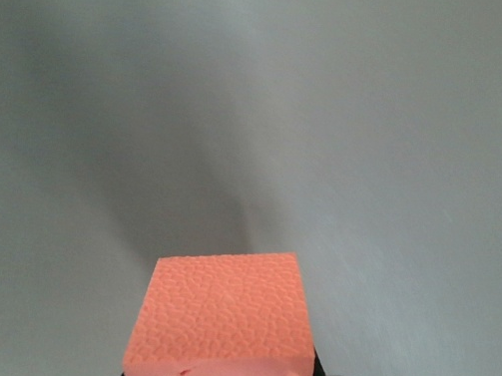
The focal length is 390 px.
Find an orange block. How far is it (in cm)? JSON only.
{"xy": [219, 358], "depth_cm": 12.9}
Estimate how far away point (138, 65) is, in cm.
23.6
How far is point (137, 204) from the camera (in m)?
0.248
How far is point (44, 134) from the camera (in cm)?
24.5
